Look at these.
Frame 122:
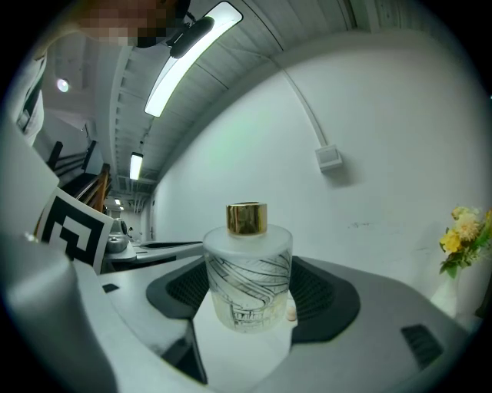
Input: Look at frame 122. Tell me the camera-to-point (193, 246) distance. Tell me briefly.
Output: About 0.131 metres from the camera.
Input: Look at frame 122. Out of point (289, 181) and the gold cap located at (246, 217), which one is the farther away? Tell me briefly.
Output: point (289, 181)
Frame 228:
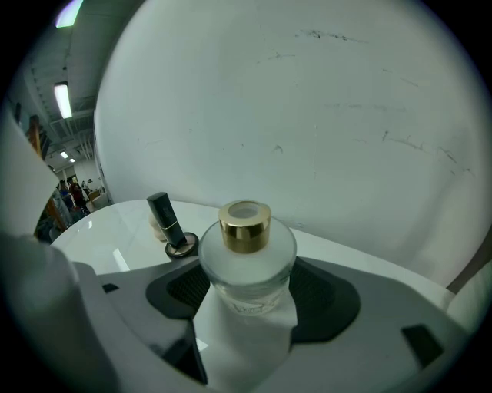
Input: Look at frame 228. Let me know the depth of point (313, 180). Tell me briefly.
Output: Looks like 0.153 metres.
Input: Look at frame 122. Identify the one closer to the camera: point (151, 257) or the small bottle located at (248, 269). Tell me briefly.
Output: It's the small bottle located at (248, 269).
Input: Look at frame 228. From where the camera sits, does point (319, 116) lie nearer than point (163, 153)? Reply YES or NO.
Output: YES
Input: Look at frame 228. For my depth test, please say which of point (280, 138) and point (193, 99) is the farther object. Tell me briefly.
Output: Point (193, 99) is the farther one.
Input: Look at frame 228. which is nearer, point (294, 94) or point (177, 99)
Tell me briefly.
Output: Point (294, 94) is in front.
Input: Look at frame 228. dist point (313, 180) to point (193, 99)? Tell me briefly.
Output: I get 0.258 metres.
